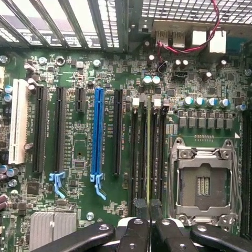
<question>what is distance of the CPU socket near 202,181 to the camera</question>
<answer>0.222 m</answer>
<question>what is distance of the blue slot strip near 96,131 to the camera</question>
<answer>0.220 m</answer>
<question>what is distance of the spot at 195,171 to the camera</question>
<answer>0.221 m</answer>
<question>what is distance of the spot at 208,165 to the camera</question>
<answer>0.221 m</answer>
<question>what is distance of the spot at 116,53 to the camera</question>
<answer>0.232 m</answer>
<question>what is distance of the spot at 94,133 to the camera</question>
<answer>0.220 m</answer>
